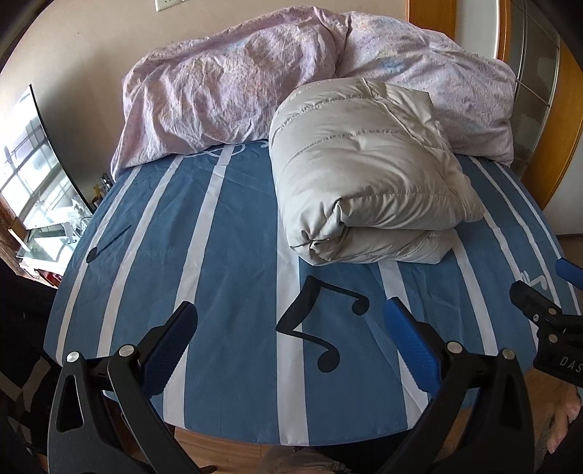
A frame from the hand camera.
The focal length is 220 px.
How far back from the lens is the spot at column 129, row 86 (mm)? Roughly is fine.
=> 375
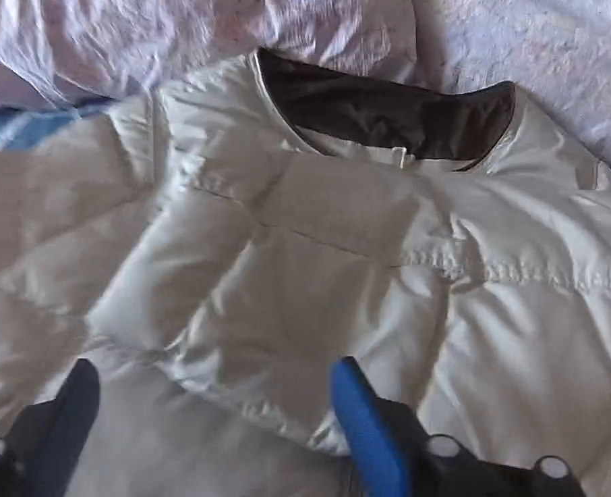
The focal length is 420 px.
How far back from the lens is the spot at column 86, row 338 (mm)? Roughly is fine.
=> 174
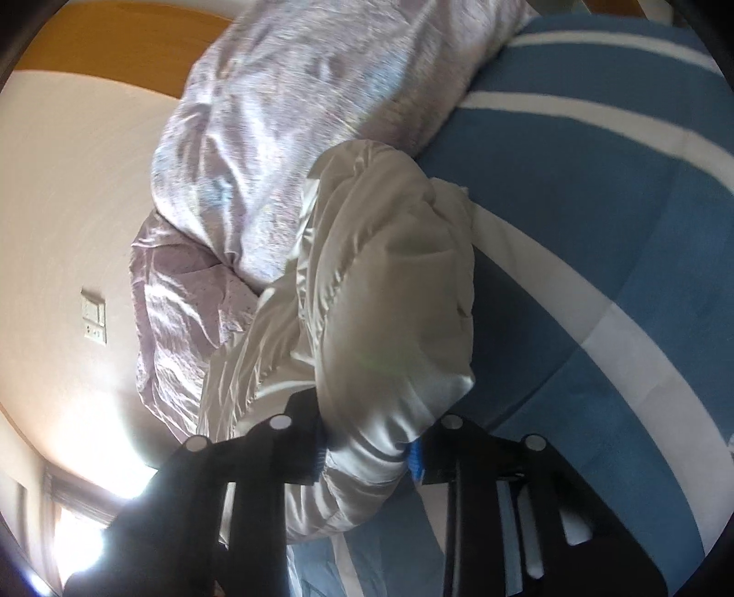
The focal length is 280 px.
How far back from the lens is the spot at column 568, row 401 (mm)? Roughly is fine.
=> 103
